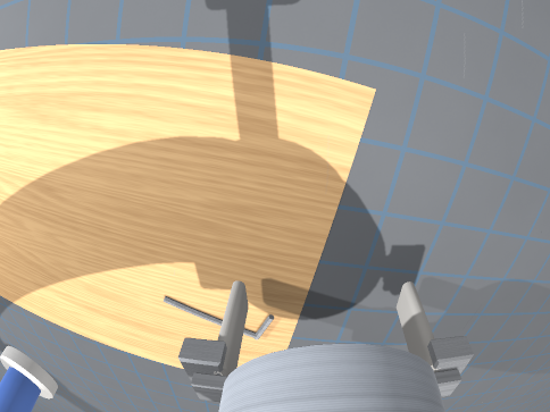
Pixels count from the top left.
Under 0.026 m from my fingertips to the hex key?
no
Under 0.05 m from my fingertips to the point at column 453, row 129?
no
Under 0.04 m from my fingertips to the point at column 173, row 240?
no
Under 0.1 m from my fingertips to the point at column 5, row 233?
no
